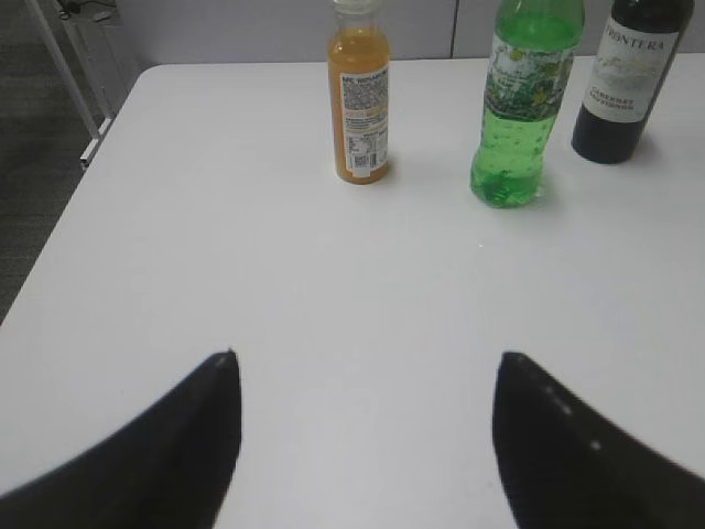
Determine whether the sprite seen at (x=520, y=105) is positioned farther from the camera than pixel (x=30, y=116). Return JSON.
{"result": false}

